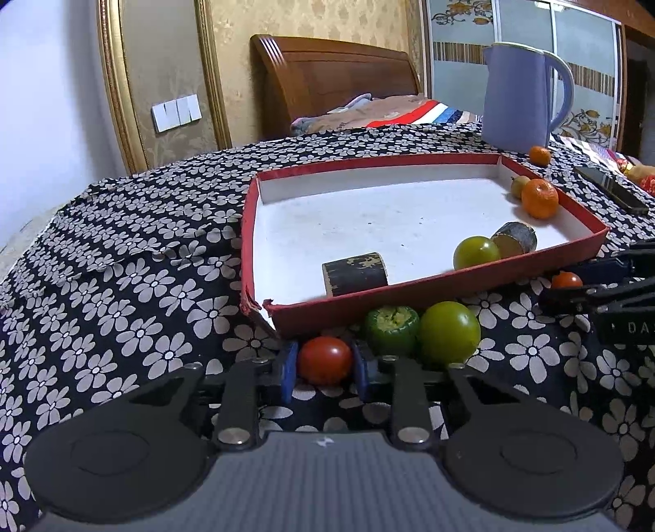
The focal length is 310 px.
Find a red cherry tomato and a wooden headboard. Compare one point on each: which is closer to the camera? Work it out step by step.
Red cherry tomato: at (324, 357), depth ≈ 13.3 cm
Wooden headboard: at (312, 76), depth ≈ 119.7 cm
Depths: 13.3 < 119.7
Closer to the camera: red cherry tomato
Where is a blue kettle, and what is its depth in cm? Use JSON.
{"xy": [517, 122], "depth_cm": 46.1}
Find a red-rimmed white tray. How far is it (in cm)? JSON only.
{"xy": [410, 209], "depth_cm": 28.9}
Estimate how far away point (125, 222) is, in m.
0.349
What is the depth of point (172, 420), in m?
0.061
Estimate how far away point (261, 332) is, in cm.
18.3
